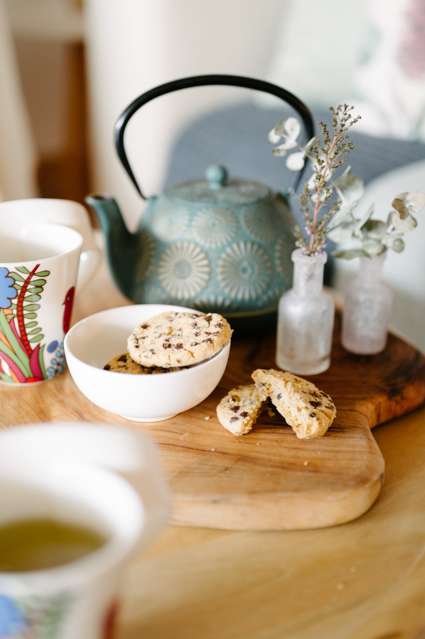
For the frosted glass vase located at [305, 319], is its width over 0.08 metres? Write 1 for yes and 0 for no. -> 0
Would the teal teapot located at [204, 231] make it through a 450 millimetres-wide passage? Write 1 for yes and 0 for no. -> 1
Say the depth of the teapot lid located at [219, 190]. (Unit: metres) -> It's 0.704 metres away.
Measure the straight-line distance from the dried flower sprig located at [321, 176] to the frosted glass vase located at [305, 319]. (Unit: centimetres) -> Roughly 11.3 centimetres.
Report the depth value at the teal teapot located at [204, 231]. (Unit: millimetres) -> That's 669 millimetres.
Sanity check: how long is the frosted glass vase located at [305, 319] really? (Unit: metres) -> About 0.090 metres.
